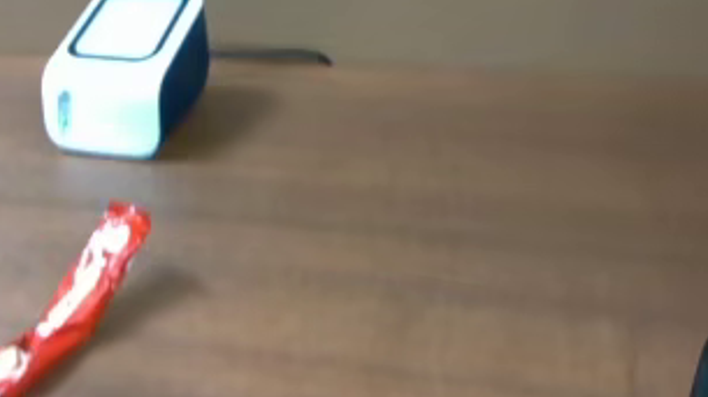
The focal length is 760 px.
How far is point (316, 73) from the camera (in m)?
0.631
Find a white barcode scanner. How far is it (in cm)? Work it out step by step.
Position in the image: (128, 63)
Edge pixels: (45, 68), (207, 68)
Size in the image = 207 − 45 = 162 px
True size ≈ 11.3 cm
Depth = focal length × true size / size in the image = 760 × 11.3 / 162 = 53.0 cm
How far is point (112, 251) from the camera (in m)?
0.371
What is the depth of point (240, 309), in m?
0.375
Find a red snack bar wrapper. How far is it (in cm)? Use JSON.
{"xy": [15, 365], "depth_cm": 32.7}
